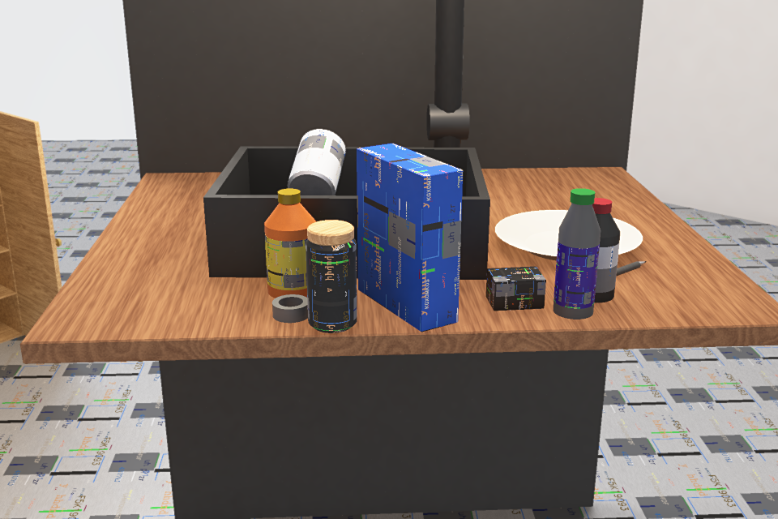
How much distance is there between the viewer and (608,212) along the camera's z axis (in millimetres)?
1177

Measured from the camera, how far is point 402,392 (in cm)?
202.5

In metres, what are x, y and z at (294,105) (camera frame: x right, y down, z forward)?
(-0.188, -0.308, 1.779)

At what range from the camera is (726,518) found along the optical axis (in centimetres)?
212.6

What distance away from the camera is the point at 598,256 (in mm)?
1142

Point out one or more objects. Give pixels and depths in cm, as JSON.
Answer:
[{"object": "jar", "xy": [331, 276], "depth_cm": 108.1}, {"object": "can", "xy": [318, 164], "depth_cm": 134.8}]

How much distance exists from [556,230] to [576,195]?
364 mm

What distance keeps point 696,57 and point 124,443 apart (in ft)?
10.312

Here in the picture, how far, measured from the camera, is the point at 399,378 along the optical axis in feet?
6.602

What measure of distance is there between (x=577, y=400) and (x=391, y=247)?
1.069 meters

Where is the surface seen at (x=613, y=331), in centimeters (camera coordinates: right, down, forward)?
(28.5, 9.1, 113.0)

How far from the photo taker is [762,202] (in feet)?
13.678

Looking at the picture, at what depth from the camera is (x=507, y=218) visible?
4.813 ft

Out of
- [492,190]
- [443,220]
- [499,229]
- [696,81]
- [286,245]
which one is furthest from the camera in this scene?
[696,81]

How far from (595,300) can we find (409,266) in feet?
0.894

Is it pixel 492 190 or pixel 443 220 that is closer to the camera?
pixel 443 220

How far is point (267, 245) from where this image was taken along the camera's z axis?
1199 millimetres

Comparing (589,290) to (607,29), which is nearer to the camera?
(589,290)
